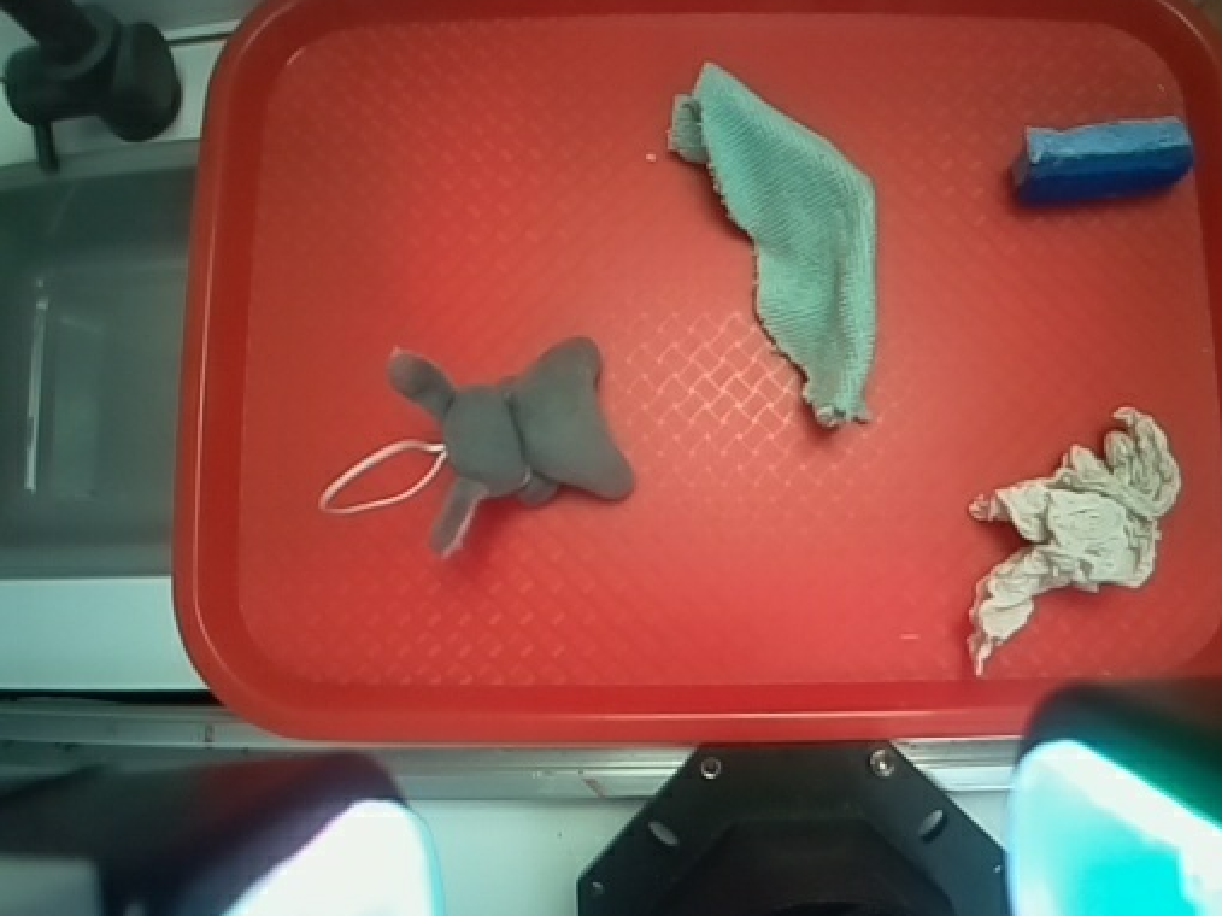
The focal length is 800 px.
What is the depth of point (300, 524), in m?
0.296
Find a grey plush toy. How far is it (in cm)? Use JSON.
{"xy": [519, 439], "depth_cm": 27.3}
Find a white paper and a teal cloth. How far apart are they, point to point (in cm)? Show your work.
White paper: pixel (1085, 521), depth ≈ 26.7 cm
Teal cloth: pixel (806, 230), depth ≈ 28.4 cm
Difference across the image ≈ 14.0 cm
Depth difference = 28.4 - 26.7 = 1.7 cm
Total distance = √(difference across the image² + depth difference²) = √(14.0² + 1.7²) = 14.1 cm
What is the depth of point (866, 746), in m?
0.277
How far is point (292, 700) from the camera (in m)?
0.283
